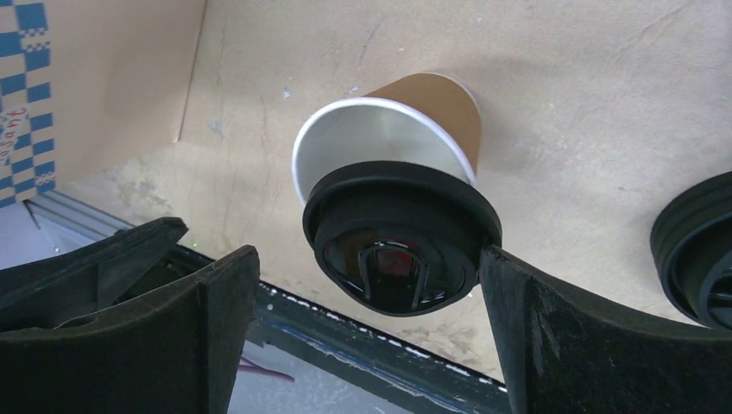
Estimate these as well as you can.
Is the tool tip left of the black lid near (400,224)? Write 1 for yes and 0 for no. 1
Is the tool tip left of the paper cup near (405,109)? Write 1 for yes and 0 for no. 1
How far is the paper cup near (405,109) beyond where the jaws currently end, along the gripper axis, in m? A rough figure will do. 0.04
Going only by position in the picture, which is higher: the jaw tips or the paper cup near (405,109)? the paper cup near (405,109)
